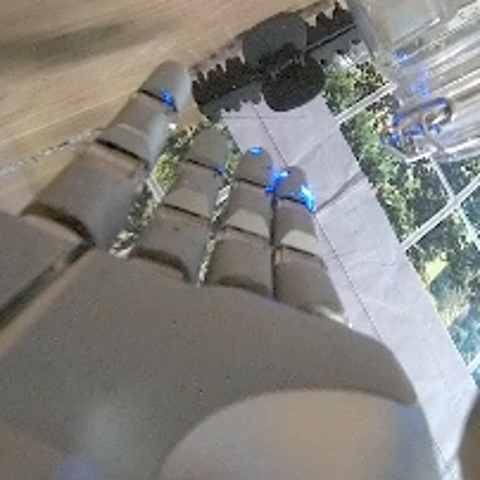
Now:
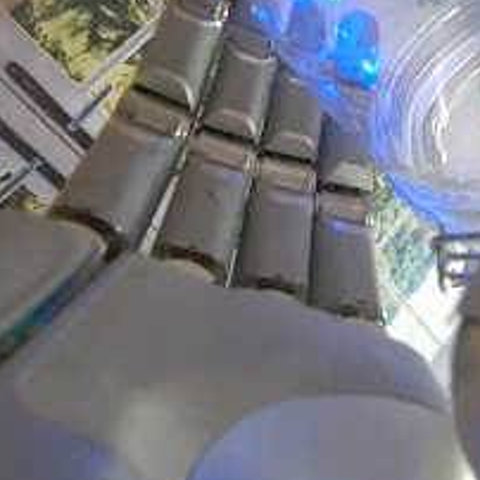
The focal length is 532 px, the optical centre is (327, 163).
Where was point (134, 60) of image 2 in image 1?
hidden
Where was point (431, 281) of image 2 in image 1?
out of view
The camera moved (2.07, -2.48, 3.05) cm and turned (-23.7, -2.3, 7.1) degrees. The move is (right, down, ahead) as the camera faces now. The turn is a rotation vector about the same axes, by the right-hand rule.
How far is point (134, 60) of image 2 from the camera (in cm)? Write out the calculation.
In image 1: hidden, so can't triangulate
Estimated depth ≈ 56.9 cm
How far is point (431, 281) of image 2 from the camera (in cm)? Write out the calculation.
In image 1: out of view, so can't triangulate
Estimated depth ≈ 78.7 cm
